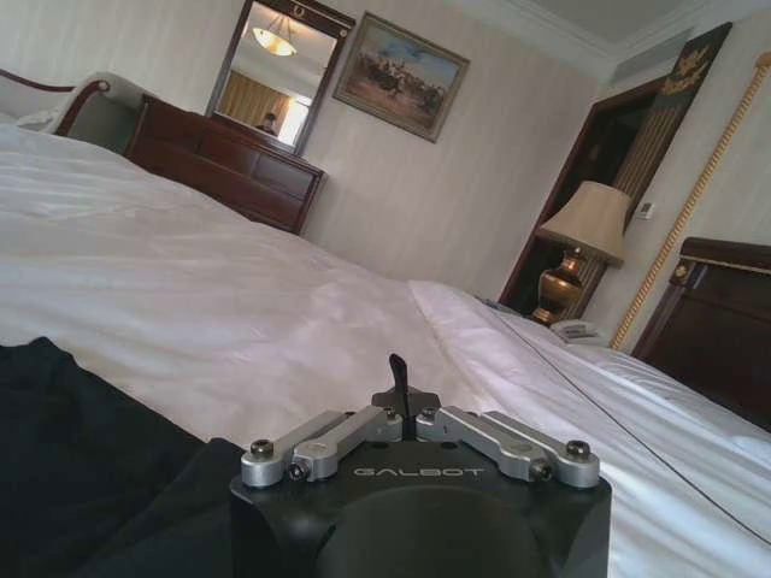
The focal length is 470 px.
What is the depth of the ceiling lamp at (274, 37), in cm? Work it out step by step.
Actual span ≈ 22.4 cm
Endpoints: (257, 41), (290, 34)
Span in the image = √((290 − 257)² + (41 − 34)²) = 34 px
Depth = focal length × actual span ÷ span in the image = 470 × 22.4 ÷ 34 = 309.6 cm
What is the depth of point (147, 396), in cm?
36.5
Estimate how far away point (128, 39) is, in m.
3.101
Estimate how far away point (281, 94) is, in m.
3.201
